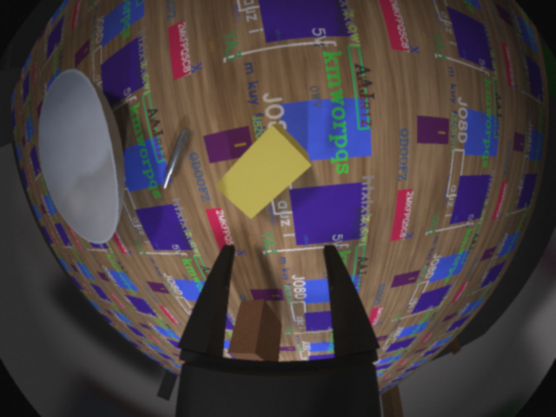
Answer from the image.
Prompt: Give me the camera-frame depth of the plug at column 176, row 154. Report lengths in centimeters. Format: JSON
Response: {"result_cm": 13.9}

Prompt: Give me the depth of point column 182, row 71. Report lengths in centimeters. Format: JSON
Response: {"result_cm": 11.5}

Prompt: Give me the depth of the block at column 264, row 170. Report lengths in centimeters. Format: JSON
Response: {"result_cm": 10.9}

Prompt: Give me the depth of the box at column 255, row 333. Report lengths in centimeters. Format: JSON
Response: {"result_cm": 17.8}

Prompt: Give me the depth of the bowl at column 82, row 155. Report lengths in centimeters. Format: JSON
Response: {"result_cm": 14.7}

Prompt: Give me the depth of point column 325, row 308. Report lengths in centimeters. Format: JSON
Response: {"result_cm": 22.3}

